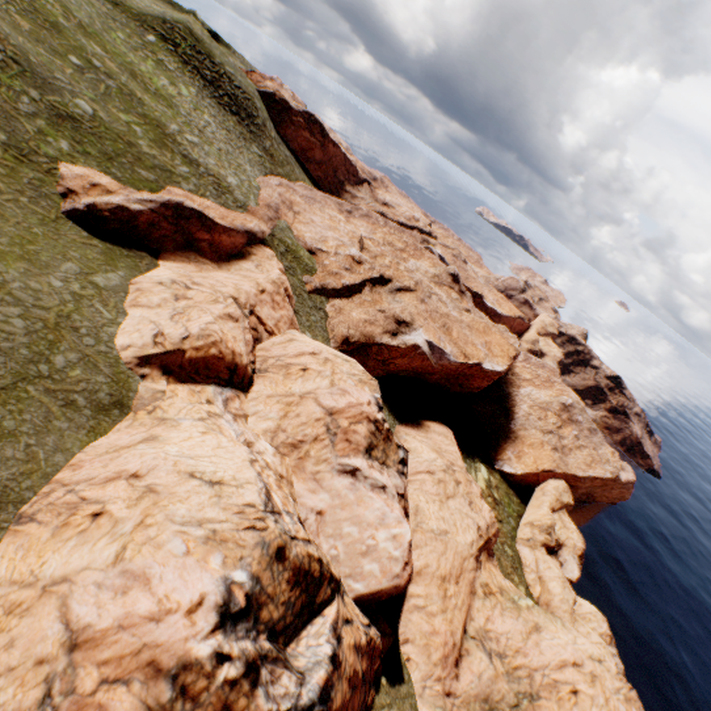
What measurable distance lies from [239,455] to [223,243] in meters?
21.9

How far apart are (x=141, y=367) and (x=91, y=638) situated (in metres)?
12.9

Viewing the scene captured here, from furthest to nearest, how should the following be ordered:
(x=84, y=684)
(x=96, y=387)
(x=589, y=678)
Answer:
(x=589, y=678)
(x=96, y=387)
(x=84, y=684)

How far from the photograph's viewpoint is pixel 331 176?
245 feet

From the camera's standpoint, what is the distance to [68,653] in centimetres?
1023

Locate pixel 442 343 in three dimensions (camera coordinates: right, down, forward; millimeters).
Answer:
(9500, -1258, 45272)

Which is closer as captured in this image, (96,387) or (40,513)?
(40,513)

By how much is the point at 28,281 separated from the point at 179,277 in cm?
864

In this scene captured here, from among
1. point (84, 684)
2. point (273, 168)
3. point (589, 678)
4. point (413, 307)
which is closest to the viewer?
point (84, 684)

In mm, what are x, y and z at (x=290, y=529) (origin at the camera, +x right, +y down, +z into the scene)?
(-2286, 6194, 14670)

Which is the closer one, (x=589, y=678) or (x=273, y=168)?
(x=589, y=678)

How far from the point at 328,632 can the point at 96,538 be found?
8.13 meters

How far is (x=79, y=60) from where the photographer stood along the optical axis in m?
35.1

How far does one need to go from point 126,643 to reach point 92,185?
26.3 metres

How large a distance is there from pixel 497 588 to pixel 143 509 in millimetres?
26802

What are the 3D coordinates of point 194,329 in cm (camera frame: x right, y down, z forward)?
(-860, -132, 2293)

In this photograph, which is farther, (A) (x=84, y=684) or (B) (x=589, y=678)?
(B) (x=589, y=678)

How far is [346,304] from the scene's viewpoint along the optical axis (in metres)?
45.0

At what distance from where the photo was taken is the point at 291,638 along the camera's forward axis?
44.4ft

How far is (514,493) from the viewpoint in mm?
50063

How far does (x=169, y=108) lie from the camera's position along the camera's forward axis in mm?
43186

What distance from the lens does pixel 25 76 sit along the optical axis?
1110 inches

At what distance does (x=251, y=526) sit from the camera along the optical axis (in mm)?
13119
